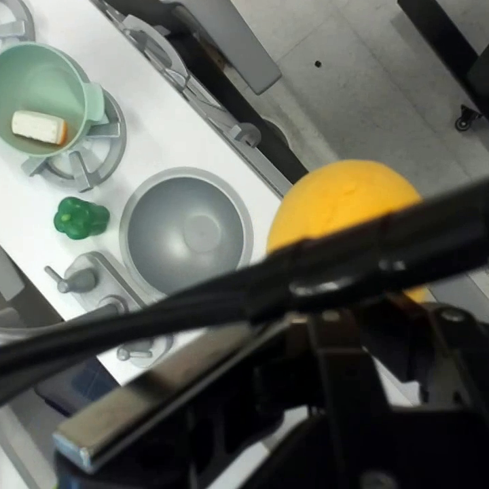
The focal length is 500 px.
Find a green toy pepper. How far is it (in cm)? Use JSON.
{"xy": [82, 218], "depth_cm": 54.4}
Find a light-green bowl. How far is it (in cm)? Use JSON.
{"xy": [34, 80], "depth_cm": 54.4}
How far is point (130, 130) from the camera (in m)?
0.58
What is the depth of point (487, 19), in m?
1.27
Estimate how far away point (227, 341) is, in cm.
11.5
